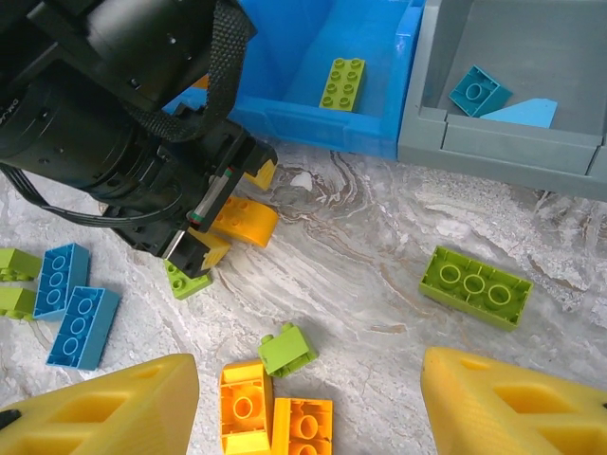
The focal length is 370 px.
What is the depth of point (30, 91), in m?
0.134
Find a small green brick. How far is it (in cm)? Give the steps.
Location: (289, 349)
Opposite edges: (263, 363), (305, 338)
Span in the image = √((305 - 263)² + (363 - 338)²) = 49 px
Physical span ≈ 3.2 cm
Depth = focal length · physical span / span in the image = 370 · 3.2 / 49 = 24.2 cm
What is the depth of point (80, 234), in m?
0.367
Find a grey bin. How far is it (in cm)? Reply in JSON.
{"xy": [494, 142], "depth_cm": 24.9}
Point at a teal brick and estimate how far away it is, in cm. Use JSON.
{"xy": [480, 89], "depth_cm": 30.4}
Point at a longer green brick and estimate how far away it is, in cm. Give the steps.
Location: (474, 285)
Opposite edges: (465, 312), (485, 264)
Span in the image = √((485 - 465)² + (312 - 264)²) = 52 px
Physical span ≈ 3.5 cm
Depth = focal length · physical span / span in the image = 370 · 3.5 / 52 = 24.9 cm
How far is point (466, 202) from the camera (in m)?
0.292
